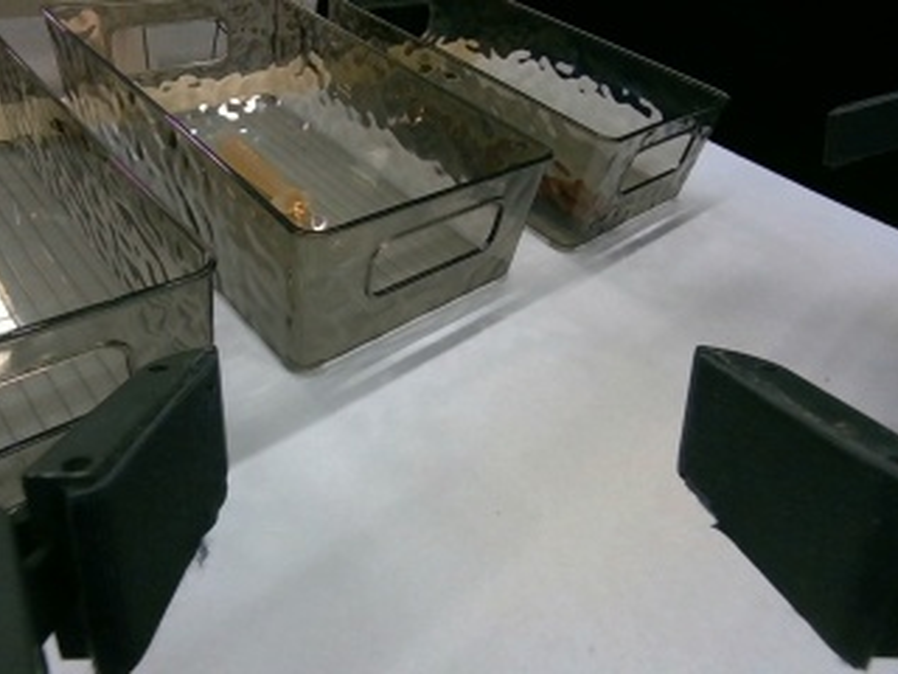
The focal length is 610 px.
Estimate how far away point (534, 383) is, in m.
0.29
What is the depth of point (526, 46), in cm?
51.2
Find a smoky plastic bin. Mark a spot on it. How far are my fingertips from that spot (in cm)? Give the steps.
Where the fingertips would meet: pixel (458, 378), depth ≈ 11.4 cm
Smoky plastic bin: pixel (352, 181), depth ≈ 40.0 cm
Forward = object depth - fingertip depth = 40.0 - 11.4 = 28.6 cm
Right of the fingertips ≈ -4.6 cm
Down from the fingertips ≈ -11.0 cm
Distance = √(forward² + right² + down²) = √(28.6² + (-4.6)² + (-11.0)²) = 31.0 cm
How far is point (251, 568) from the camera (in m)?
0.21
